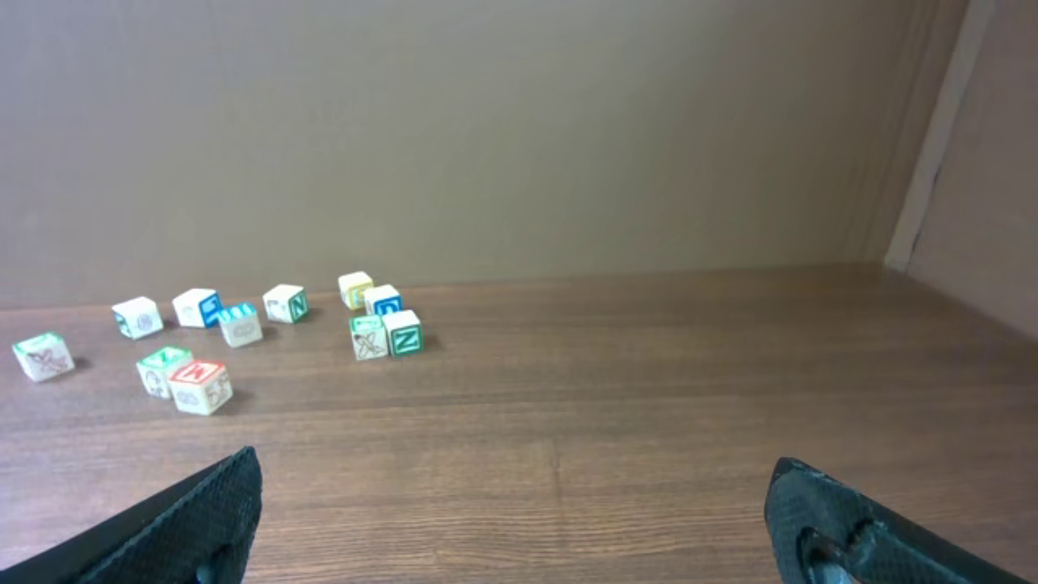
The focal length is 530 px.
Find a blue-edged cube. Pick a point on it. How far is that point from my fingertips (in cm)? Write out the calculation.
Where the fingertips would meet: at (512, 483), depth ≈ 9.5 cm
Blue-edged cube: at (401, 323), depth ≈ 48.4 cm
Ahead = object depth - fingertip depth = 48.4 - 9.5 = 38.9 cm
Right of the fingertips ≈ -10.3 cm
Down from the fingertips ≈ -0.4 cm
Total distance = √(ahead² + right² + down²) = √(38.9² + (-10.3)² + (-0.4)²) = 40.2 cm
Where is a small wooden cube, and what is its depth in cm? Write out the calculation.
Location: (171, 357)
Edge pixels: (148, 391), (172, 347)
Size in the image = √((172 - 148)² + (391 - 347)²) = 50 px
True size ≈ 4.0 cm
Distance = focal length · true size / size in the image = 530 · 4.0 / 50 = 42.4 cm
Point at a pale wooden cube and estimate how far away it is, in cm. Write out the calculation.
Location: (44, 359)
Edge pixels: (36, 336), (51, 377)
Size in the image = √((51 - 36)² + (377 - 336)²) = 44 px
True size ≈ 3.9 cm
Distance = focal length · true size / size in the image = 530 · 3.9 / 44 = 47.0 cm
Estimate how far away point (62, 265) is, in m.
0.585
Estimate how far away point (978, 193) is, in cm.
55.5
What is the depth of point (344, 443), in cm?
38.2
